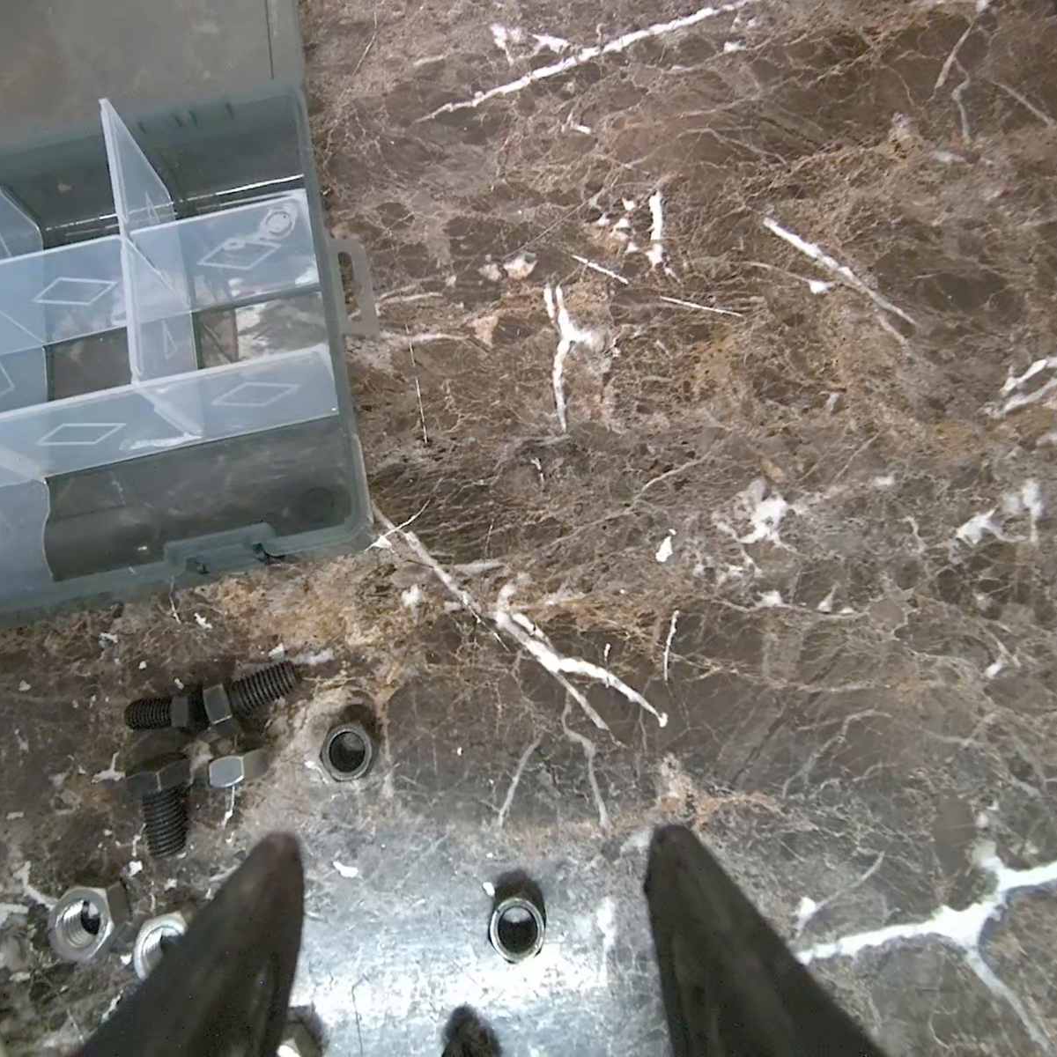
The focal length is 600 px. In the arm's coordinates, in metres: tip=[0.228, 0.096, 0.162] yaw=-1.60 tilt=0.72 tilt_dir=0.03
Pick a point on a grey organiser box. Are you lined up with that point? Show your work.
Grey organiser box: at (34, 336)
Where the gripper would land if lowered vertically: (497, 760)
Gap right in the image ≈ -0.218 m
Gap up in the image ≈ 0.177 m
Image right, in the arm's axes = (cos(yaw), sin(yaw)) = (cos(-1.60), sin(-1.60)) = (-0.029, -1.000)
Image up, in the arm's axes = (-sin(yaw), cos(yaw)) = (1.000, -0.029)
Move = gap right × image right + gap up × image up = -0.218 × (-0.029, -1.000) + 0.177 × (1.000, -0.029) = (0.183, 0.213) m
Target = tip + move = (0.228, 0.096) + (0.183, 0.213) = (0.411, 0.309) m
Distance to move = √(0.183² + 0.213²) = 0.281 m
Lined up (within 0.02 m)? 0.281 ≥ 0.02, so no
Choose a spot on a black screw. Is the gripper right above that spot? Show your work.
Black screw: at (158, 779)
Where the gripper would land if lowered vertically: (497, 760)
Gap right in the image ≈ -0.129 m
Gap up in the image ≈ -0.005 m
Image right, in the arm's axes = (cos(yaw), sin(yaw)) = (cos(-1.60), sin(-1.60)) = (-0.029, -1.000)
Image up, in the arm's axes = (-sin(yaw), cos(yaw)) = (1.000, -0.029)
Move = gap right × image right + gap up × image up = -0.129 × (-0.029, -1.000) + (-0.005) × (1.000, -0.029) = (-0.001, 0.129) m
Target = tip + move = (0.228, 0.096) + (-0.001, 0.129) = (0.227, 0.225) m
Distance to move = √((-0.001)² + 0.129²) = 0.129 m
Lined up (within 0.02 m)? 0.129 ≥ 0.02, so no
